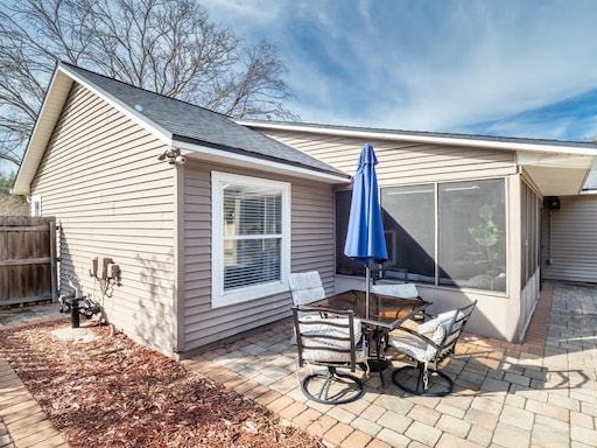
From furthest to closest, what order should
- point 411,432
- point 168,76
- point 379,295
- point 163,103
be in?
point 168,76 > point 163,103 > point 379,295 > point 411,432

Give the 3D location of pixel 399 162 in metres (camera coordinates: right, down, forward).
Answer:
(1.80, -1.07, 5.41)

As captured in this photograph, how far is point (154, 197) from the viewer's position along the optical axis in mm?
4435

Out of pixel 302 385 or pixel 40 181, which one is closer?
pixel 302 385

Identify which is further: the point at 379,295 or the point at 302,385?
the point at 379,295

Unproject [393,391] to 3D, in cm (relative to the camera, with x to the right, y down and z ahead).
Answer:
(99, 174, 312)

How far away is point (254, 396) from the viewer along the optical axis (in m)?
3.12

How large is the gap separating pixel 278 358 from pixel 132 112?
384 centimetres

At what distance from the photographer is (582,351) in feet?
12.9

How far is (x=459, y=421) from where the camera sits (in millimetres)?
2571

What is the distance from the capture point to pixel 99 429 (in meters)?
2.67

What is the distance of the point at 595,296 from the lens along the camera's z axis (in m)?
7.06

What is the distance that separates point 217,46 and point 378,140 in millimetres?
12757

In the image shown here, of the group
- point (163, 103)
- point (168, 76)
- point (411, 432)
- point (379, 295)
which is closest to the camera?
point (411, 432)

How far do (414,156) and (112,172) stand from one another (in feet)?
16.6

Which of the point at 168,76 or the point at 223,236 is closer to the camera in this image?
the point at 223,236

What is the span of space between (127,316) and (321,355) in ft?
11.5

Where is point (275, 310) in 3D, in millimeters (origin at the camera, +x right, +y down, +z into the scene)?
(-367, 1492, 5327)

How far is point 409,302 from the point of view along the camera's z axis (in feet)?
12.7

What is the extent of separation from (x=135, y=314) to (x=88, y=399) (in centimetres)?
171

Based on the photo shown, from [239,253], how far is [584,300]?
7904 mm

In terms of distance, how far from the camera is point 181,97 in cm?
1542

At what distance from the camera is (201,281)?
4.29 m
